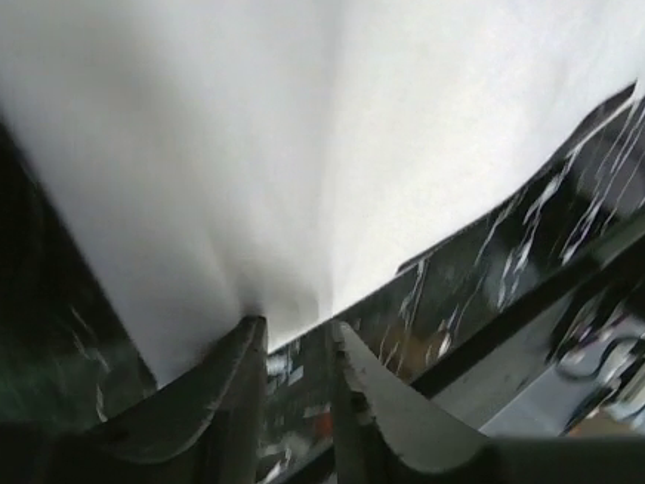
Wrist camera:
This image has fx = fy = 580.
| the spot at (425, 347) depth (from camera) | 259 mm |
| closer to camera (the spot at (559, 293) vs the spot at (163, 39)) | the spot at (163, 39) |
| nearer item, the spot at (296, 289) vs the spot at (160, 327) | the spot at (160, 327) |
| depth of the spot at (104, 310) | 116 mm |
